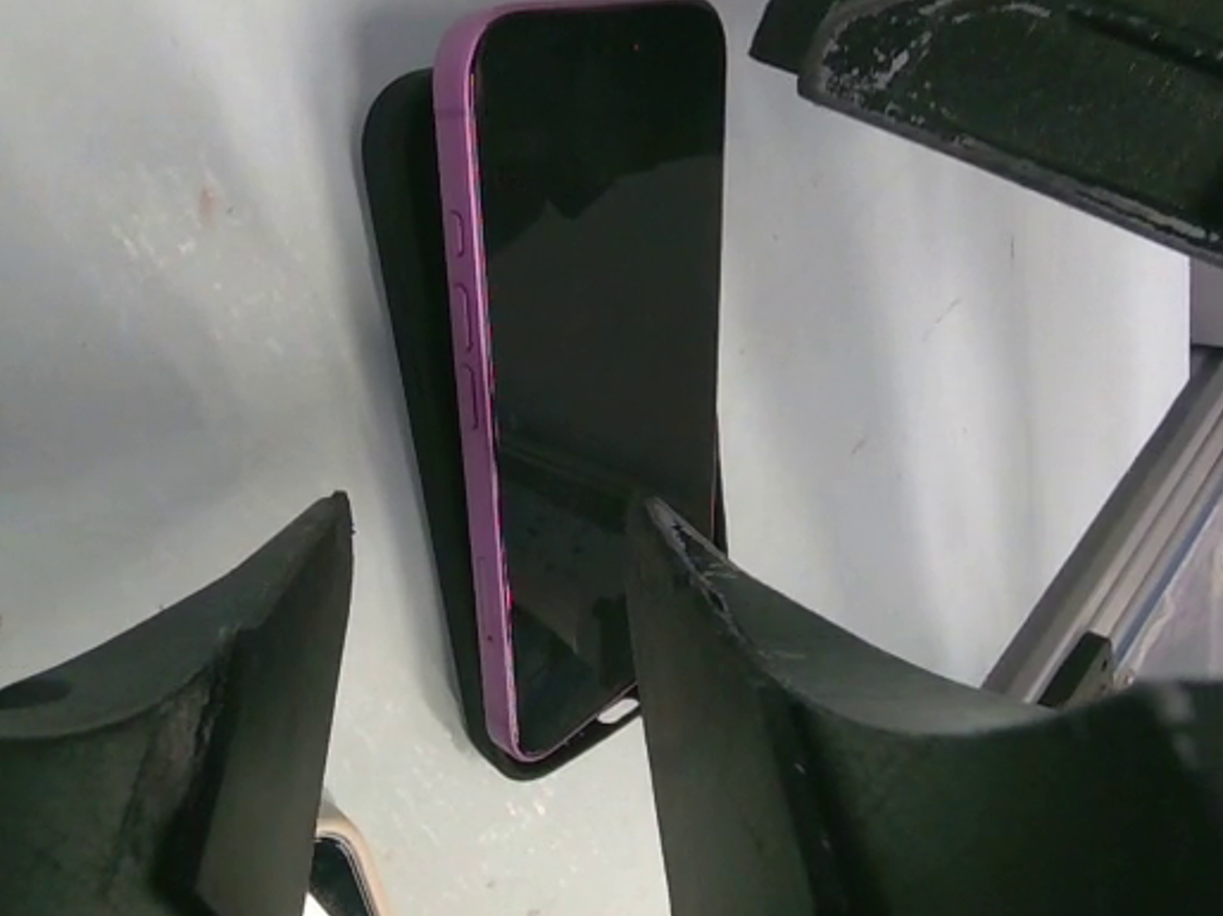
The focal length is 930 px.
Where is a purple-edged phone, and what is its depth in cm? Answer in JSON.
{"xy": [579, 113], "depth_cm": 15.9}
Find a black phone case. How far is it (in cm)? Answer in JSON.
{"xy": [400, 172], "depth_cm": 15.9}
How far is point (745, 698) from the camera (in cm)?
7.7
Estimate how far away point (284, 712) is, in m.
0.102
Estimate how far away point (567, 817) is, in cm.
23.1
